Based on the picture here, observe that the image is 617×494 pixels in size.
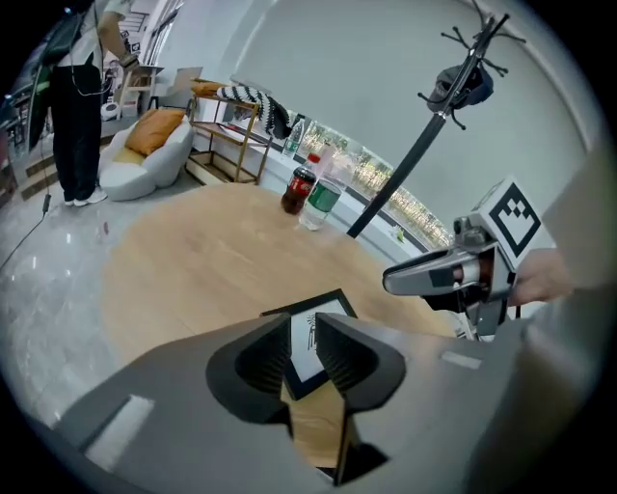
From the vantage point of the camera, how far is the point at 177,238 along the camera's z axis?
0.646 feet

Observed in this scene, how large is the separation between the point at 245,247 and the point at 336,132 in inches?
45.05

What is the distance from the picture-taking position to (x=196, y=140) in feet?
3.745

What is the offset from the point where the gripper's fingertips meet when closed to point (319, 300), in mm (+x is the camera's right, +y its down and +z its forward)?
(16, 40, 123)

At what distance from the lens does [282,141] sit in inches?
45.31

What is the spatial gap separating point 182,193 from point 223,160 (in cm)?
119.2

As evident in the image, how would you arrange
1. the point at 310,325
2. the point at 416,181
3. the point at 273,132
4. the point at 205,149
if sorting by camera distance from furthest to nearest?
the point at 205,149
the point at 416,181
the point at 273,132
the point at 310,325

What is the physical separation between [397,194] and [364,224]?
2.385ft

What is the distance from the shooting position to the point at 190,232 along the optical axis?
21.7cm

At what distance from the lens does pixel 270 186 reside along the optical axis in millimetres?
1087

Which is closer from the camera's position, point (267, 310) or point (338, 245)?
point (267, 310)

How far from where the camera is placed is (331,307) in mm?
234

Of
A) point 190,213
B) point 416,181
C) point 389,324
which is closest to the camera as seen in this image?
point 190,213

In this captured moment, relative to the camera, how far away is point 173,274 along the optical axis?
0.525 feet

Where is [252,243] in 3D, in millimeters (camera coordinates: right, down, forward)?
(-101, -1, 266)

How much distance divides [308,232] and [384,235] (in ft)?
2.379

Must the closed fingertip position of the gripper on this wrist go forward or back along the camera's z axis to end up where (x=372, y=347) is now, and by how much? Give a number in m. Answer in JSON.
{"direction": "back", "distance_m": 0.053}

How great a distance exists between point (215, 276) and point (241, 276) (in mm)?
39

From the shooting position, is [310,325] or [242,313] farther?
[310,325]

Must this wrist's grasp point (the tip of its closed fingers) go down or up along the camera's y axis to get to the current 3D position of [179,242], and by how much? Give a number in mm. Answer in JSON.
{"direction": "up", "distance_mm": 56}

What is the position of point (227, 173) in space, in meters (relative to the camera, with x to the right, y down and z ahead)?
(-0.730, -0.665, 1.185)

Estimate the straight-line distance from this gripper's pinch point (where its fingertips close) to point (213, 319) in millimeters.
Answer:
136

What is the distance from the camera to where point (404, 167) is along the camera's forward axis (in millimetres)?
437

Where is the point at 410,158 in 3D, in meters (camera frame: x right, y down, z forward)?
(0.379, -0.310, 0.414)

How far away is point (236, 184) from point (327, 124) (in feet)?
3.013

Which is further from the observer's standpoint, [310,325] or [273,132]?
[273,132]

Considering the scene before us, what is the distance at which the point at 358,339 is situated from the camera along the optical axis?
2.49 inches
